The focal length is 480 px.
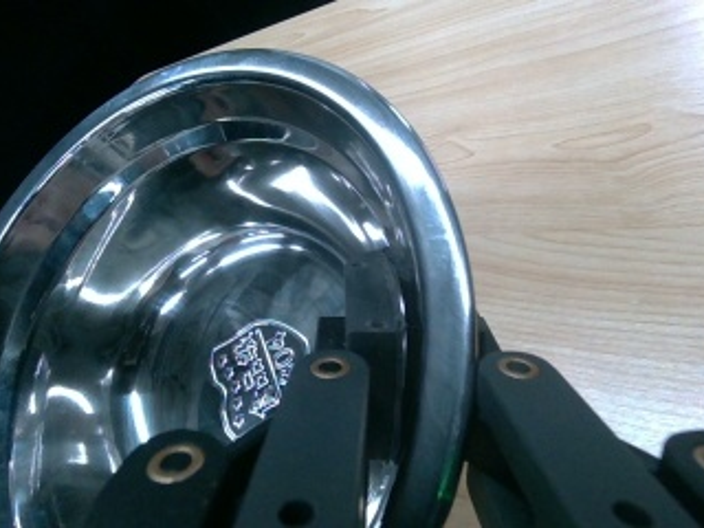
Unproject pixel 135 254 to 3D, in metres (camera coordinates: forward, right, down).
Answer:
(0.175, -0.079, -0.004)

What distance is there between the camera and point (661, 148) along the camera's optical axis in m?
0.18

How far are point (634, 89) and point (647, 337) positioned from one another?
0.12 metres

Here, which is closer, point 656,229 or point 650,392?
point 650,392

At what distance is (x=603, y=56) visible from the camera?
0.738 feet

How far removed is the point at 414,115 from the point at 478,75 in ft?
0.13

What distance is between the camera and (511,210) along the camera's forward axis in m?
0.20

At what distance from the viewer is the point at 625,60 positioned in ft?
0.71

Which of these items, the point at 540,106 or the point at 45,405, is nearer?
the point at 45,405

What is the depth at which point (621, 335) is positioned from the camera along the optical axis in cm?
15.2

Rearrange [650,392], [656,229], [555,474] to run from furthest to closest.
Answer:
[656,229] > [650,392] > [555,474]

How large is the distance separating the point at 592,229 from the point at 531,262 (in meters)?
0.03

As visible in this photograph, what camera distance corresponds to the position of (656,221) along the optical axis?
0.17 meters

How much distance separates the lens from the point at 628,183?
0.593 feet

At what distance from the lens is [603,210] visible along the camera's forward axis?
7.09 inches

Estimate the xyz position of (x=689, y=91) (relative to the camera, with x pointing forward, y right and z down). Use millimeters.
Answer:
(191, 136, -70)

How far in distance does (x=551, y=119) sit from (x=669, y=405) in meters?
0.14
